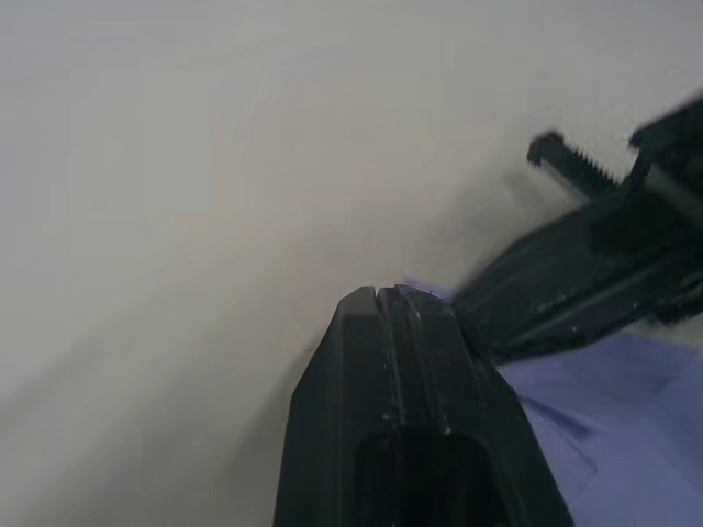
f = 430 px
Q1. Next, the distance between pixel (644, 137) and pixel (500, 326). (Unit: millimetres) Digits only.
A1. 64

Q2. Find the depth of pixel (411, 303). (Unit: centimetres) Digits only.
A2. 7.6

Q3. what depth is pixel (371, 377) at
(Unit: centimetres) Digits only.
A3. 6.2

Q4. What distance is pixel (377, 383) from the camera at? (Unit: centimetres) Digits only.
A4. 6.1

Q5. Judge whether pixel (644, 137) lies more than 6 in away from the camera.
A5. no

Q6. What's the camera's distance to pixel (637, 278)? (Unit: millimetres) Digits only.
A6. 100

